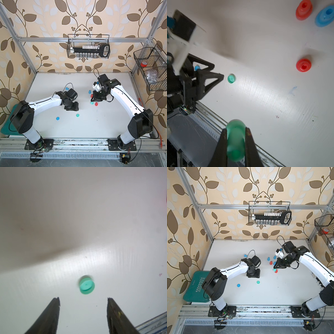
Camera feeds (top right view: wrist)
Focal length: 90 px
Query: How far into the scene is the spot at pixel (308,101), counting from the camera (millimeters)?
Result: 240 millimeters
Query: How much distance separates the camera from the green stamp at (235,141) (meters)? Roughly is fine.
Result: 0.09 meters
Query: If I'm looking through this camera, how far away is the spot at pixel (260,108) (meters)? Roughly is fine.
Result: 0.29 meters
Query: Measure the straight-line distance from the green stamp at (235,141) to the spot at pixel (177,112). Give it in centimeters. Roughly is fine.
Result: 58 centimeters
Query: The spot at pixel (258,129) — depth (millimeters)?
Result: 314 millimeters
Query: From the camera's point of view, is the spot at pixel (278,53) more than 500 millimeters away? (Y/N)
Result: N
